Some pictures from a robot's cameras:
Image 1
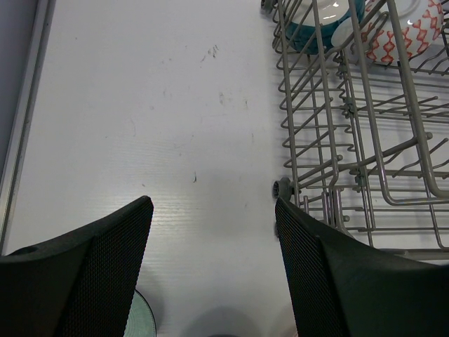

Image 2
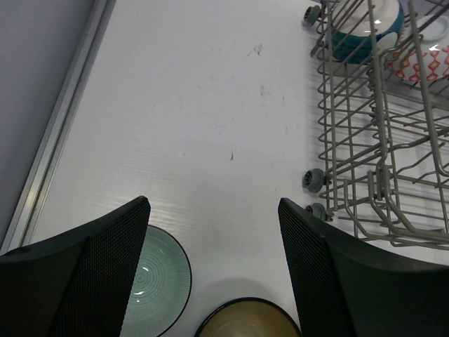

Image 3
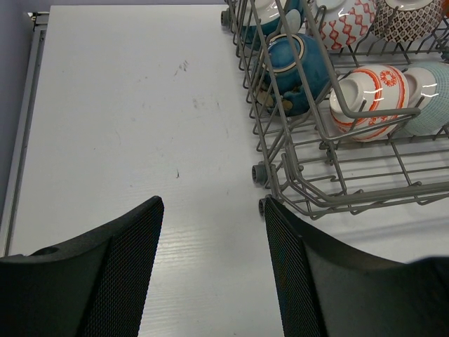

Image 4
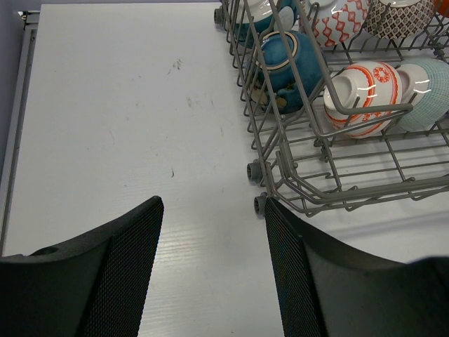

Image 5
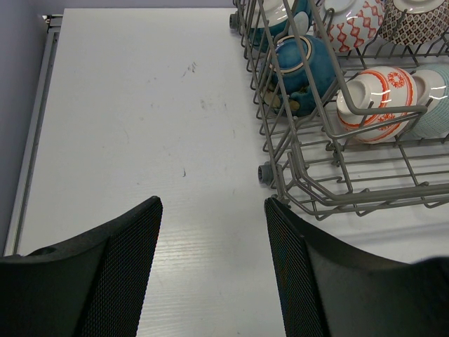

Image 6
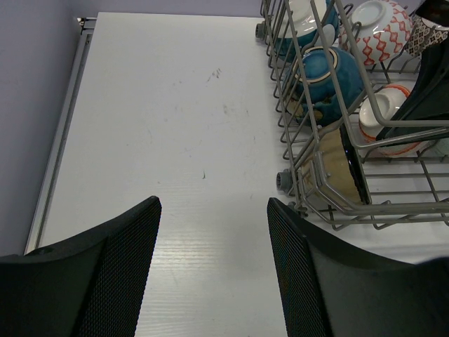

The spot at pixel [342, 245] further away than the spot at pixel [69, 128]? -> No
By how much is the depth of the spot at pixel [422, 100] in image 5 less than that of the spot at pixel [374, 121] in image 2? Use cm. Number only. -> 7.3
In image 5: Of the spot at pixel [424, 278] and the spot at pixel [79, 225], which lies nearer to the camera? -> spot at pixel [424, 278]
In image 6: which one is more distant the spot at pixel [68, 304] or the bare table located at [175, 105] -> bare table located at [175, 105]
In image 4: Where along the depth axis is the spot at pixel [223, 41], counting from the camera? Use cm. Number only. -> 53.7
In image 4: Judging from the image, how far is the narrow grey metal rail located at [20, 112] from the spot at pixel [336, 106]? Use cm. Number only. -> 48.8
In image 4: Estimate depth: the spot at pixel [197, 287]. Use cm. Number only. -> 35.4
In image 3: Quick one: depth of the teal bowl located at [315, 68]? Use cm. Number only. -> 36.1
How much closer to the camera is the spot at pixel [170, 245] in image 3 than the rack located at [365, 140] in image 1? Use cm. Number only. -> 6.0
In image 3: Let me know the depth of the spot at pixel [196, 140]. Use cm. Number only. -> 44.5
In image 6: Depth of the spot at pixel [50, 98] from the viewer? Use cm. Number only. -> 47.8
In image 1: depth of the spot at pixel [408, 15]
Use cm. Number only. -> 37.2
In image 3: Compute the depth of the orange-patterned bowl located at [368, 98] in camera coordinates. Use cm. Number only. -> 36.1
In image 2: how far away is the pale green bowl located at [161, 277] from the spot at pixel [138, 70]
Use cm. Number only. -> 29.8
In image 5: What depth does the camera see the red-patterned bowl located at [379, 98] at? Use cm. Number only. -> 36.0
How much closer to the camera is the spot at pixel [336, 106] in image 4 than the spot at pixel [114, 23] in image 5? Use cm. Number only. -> 35.1
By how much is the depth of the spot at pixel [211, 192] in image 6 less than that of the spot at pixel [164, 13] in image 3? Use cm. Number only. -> 13.8
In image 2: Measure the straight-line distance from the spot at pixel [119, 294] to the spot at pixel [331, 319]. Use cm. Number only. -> 7.9
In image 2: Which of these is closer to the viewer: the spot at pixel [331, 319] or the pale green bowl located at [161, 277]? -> spot at pixel [331, 319]
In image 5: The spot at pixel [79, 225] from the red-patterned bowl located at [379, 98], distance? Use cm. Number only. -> 44.2
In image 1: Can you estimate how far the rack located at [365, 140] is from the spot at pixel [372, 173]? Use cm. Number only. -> 5.9
